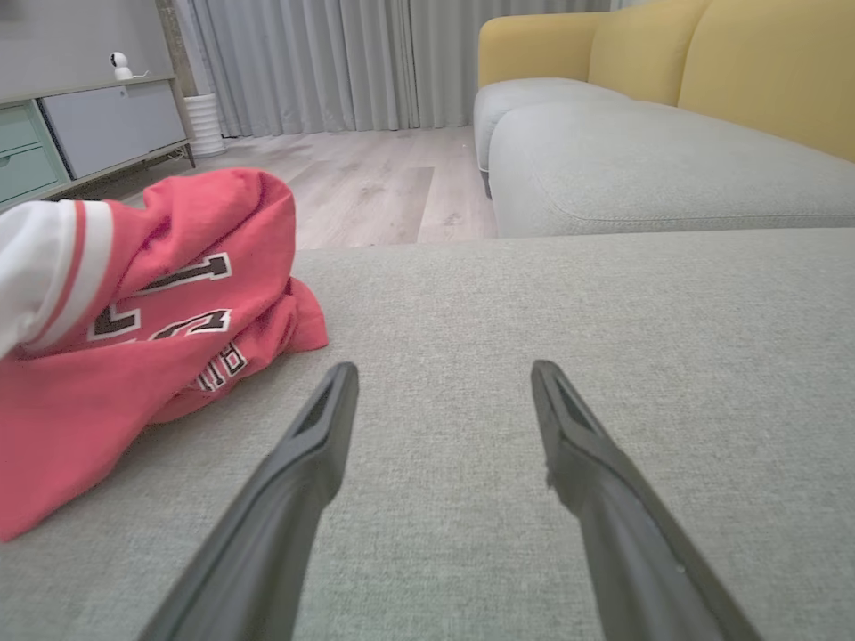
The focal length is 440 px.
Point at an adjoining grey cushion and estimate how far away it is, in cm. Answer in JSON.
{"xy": [606, 167], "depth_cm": 67.1}
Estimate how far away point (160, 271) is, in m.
0.191
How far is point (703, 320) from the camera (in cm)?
25.3
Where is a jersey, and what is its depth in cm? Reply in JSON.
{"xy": [92, 319], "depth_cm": 18.1}
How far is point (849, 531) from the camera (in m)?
0.149
